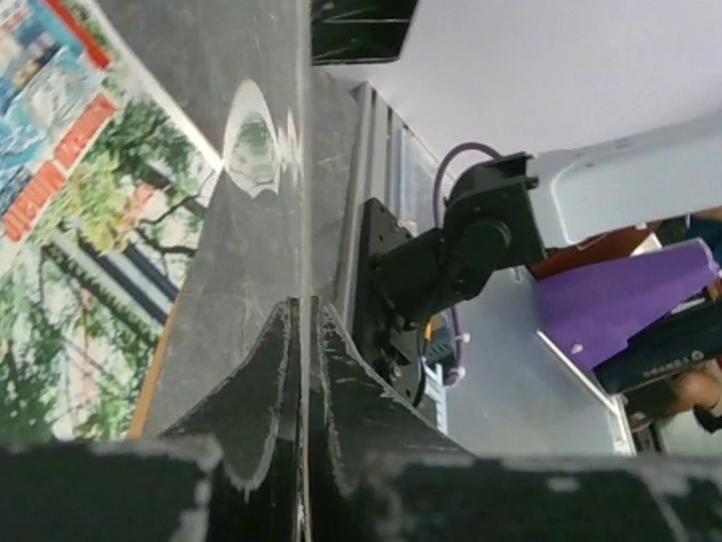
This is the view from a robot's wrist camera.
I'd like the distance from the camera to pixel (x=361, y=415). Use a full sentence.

The scene depth at pixel (x=361, y=415) is 0.087 m.

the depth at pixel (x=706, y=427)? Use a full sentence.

The scene depth at pixel (x=706, y=427) is 3.803 m.

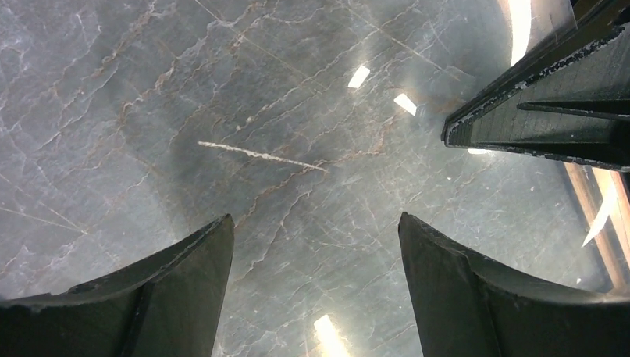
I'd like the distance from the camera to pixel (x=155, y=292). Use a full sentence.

The scene depth at pixel (x=155, y=292) is 0.078 m.

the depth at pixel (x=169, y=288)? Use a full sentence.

The scene depth at pixel (x=169, y=288) is 0.085 m.

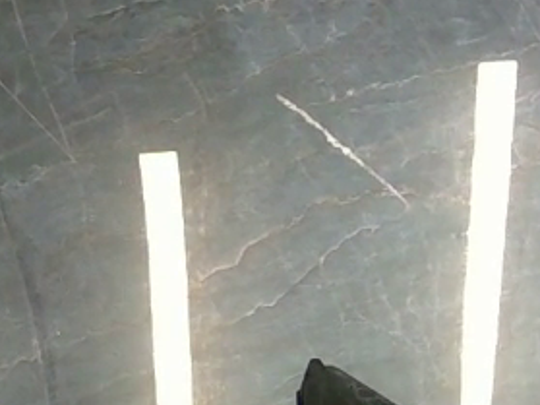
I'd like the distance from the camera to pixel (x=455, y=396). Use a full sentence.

The scene depth at pixel (x=455, y=396) is 0.353 m.

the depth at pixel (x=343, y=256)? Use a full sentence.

The scene depth at pixel (x=343, y=256) is 0.320 m.

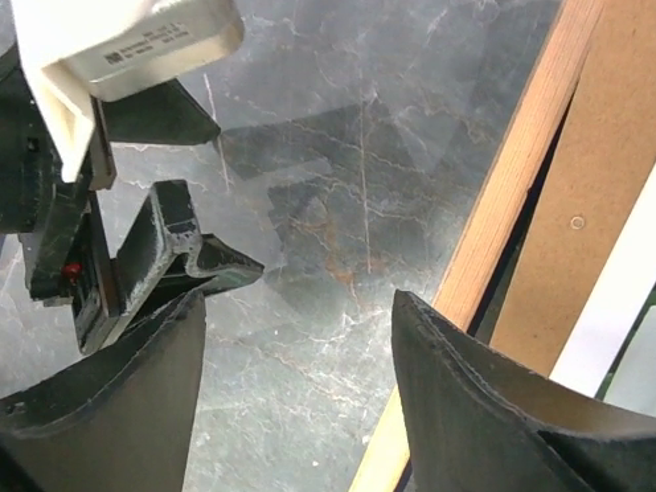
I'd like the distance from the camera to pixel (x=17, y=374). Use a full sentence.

The scene depth at pixel (x=17, y=374) is 0.374 m.

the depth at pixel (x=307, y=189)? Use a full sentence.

The scene depth at pixel (x=307, y=189) is 0.273 m.

